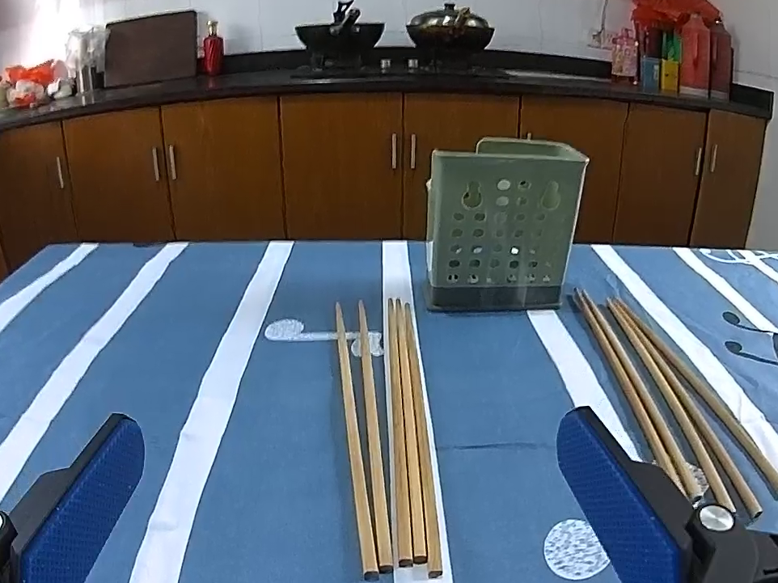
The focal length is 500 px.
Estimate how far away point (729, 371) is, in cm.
32.9
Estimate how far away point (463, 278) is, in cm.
43.1
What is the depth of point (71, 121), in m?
1.439
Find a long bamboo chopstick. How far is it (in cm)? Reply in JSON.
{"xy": [341, 335], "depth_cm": 40.4}
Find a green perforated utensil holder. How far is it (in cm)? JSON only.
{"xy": [503, 200], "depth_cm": 39.8}
